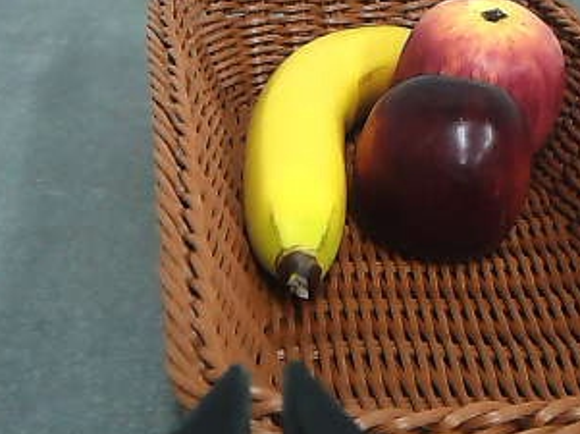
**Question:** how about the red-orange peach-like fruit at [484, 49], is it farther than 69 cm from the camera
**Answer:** no

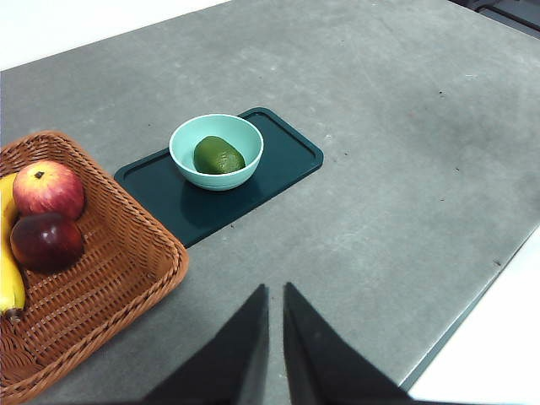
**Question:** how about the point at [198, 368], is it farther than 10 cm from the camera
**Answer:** no

